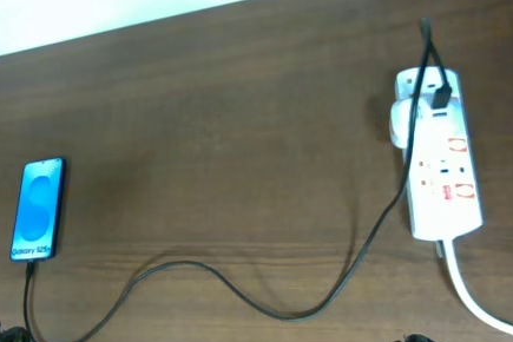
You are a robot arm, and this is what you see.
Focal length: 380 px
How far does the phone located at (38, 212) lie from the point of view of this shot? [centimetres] 57 cm
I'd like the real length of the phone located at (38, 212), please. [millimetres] 156 mm
